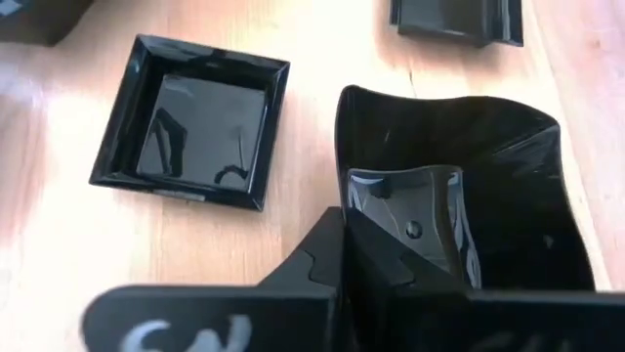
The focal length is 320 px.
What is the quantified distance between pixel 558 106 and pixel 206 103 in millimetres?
169

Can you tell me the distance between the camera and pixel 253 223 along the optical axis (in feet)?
0.43

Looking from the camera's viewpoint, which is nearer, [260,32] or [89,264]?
[89,264]

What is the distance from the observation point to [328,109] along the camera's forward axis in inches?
5.73

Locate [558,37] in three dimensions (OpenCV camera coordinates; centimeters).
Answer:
(13.1, -7.3, 16.7)

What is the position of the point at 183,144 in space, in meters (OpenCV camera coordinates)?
(-0.052, -0.013, 0.128)

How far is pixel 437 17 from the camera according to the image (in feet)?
0.51

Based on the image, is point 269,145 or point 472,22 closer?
point 269,145

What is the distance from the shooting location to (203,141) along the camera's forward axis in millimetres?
129

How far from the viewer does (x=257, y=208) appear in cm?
11.8

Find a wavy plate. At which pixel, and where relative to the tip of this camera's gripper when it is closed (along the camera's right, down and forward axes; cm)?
(469, 186), offset (5.6, -1.4, 2.5)

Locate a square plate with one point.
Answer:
(196, 121)

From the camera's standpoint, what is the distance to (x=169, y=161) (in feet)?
0.41

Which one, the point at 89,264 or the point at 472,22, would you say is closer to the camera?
the point at 89,264

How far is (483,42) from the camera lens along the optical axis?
0.15m

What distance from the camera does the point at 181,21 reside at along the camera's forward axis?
0.15m

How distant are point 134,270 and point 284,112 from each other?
0.290 feet

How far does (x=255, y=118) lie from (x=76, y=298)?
0.315 feet

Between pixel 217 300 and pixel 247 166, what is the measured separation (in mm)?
96
